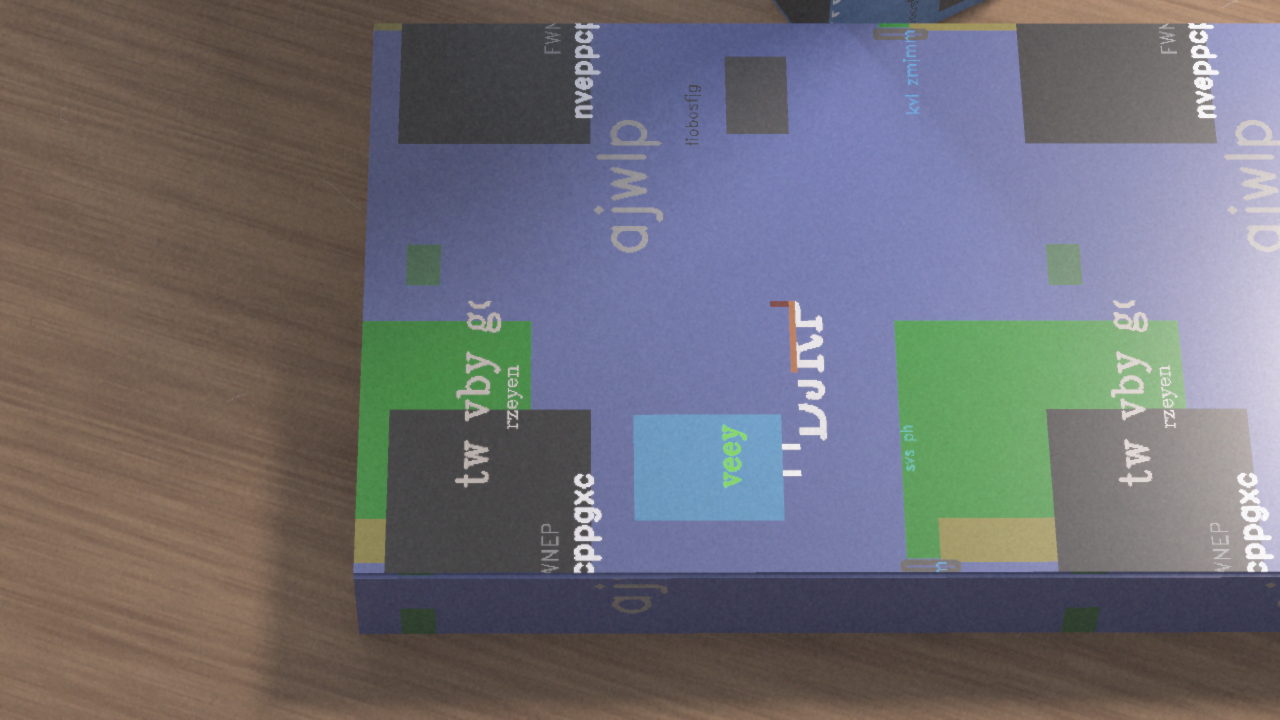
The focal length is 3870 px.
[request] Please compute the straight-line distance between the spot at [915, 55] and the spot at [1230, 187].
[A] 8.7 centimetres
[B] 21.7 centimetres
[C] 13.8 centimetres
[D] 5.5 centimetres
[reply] [A] 8.7 centimetres
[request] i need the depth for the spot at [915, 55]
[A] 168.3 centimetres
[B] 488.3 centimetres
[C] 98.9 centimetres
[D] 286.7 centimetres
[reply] [C] 98.9 centimetres
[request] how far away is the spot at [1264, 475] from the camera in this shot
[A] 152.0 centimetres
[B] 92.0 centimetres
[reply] [B] 92.0 centimetres
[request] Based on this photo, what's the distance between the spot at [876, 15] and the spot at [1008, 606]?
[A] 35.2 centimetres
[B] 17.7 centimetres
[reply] [B] 17.7 centimetres
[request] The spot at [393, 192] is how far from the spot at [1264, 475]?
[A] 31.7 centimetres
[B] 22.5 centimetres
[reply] [B] 22.5 centimetres
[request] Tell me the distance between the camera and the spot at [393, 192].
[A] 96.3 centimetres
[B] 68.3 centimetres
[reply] [A] 96.3 centimetres
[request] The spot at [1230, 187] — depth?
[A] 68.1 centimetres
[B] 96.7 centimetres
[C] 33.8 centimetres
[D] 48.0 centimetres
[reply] [B] 96.7 centimetres
